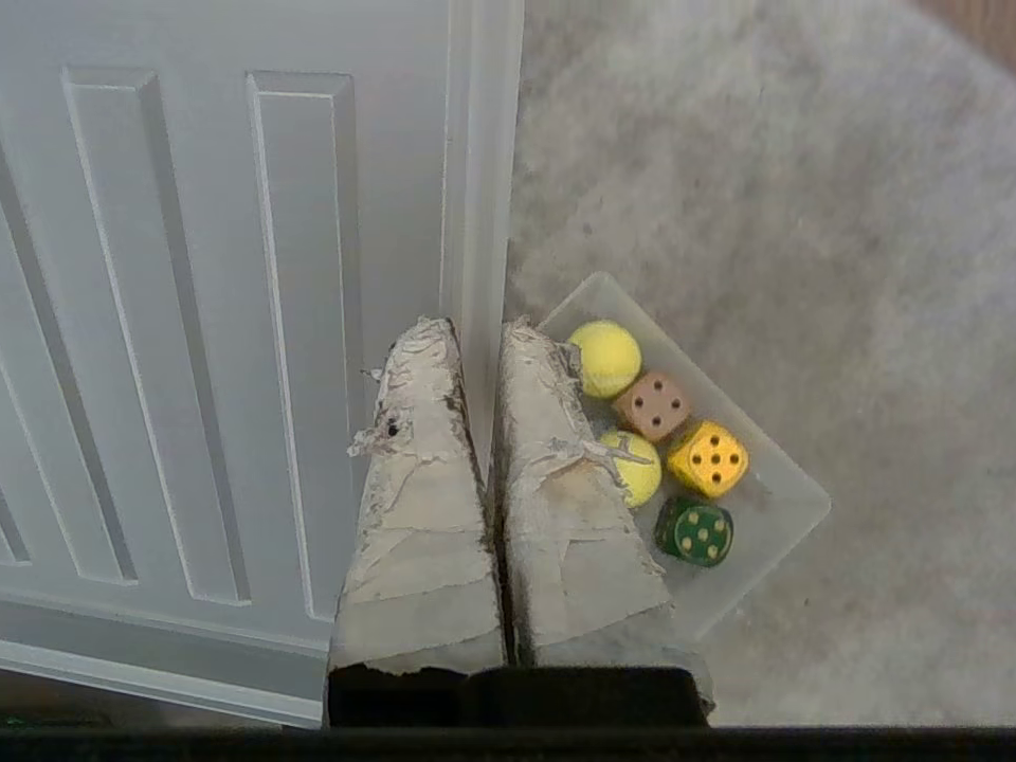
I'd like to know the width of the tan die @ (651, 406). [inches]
2.1 inches

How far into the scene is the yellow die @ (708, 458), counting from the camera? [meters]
0.566 meters

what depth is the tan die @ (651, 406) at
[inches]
22.6 inches

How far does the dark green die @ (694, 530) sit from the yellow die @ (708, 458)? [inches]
2.4 inches

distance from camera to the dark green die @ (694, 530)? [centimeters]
56.1 centimeters

